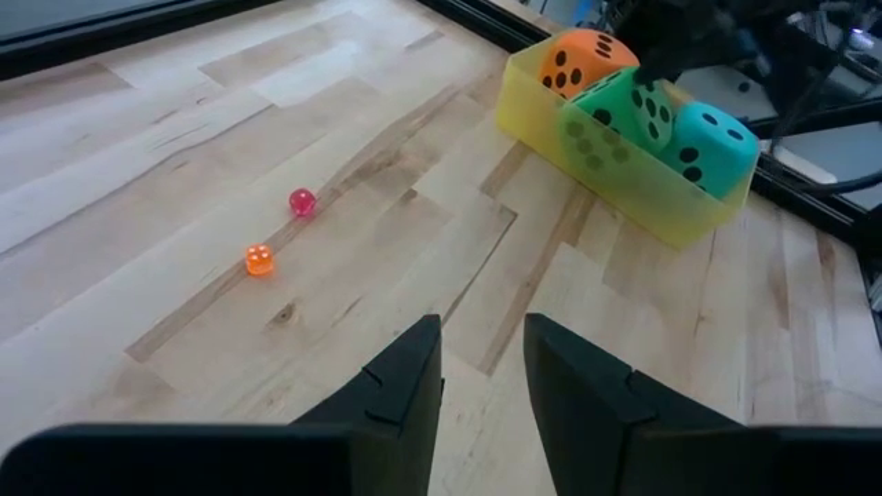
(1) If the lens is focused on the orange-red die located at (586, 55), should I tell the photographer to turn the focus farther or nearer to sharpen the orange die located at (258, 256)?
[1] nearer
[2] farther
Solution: 1
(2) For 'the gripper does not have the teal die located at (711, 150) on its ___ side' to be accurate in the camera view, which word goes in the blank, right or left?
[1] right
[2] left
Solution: 2
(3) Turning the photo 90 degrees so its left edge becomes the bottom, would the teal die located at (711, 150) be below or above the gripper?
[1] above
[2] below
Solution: 1
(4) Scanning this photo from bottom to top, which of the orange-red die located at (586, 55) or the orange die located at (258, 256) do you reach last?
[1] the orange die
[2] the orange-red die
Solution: 2
